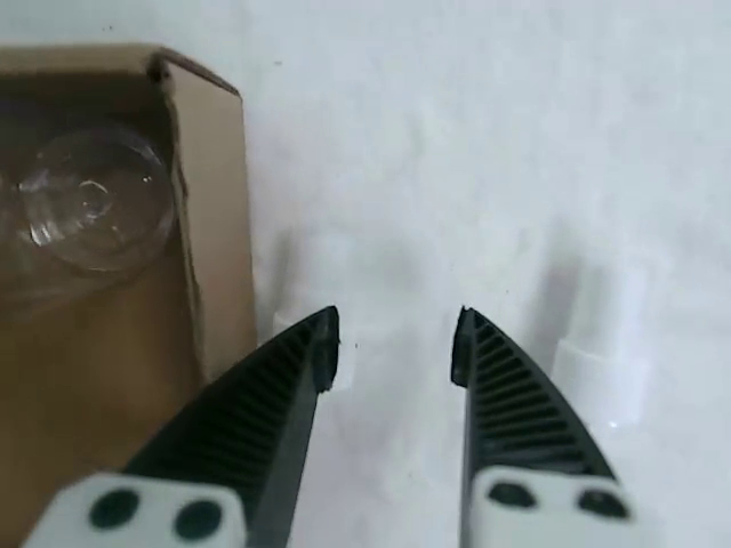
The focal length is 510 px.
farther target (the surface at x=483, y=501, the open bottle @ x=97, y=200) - the open bottle @ x=97, y=200
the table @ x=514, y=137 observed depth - 14.9 centimeters
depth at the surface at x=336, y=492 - 17.4 centimeters
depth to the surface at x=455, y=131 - 14.9 centimeters
